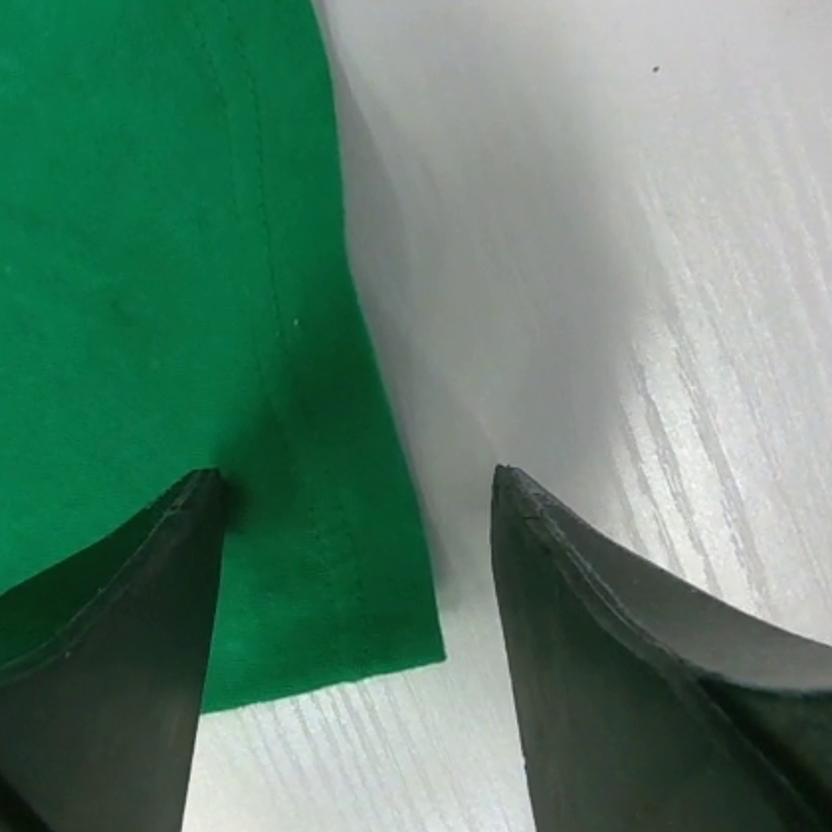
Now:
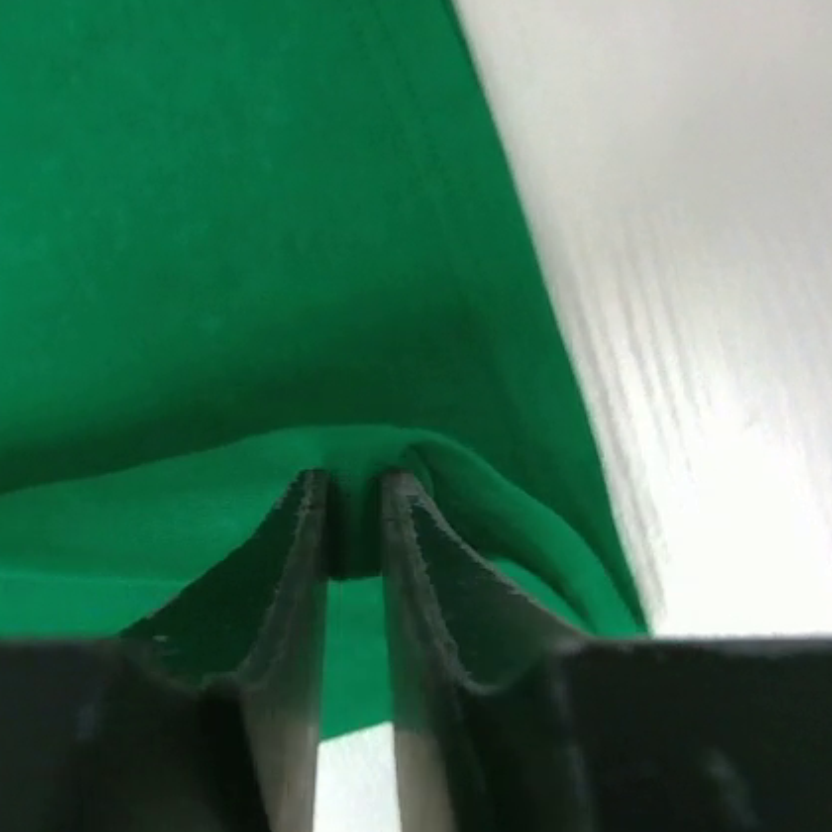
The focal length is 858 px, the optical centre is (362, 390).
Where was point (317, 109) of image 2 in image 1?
out of view
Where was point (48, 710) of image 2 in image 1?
on the gripper
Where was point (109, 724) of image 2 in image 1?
on the gripper
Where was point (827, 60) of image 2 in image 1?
out of view
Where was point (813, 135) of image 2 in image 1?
out of view
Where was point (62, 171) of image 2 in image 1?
out of view
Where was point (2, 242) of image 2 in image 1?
out of view
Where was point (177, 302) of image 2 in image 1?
out of view
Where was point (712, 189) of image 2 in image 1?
out of view
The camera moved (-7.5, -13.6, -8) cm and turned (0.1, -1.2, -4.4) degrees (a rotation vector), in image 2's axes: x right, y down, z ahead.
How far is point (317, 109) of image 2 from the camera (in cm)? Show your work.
In image 1: out of view, so can't triangulate
Depth ≈ 20.3 cm
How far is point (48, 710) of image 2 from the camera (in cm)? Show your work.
In image 1: it moves with the camera, so can't triangulate
Depth ≈ 3.3 cm
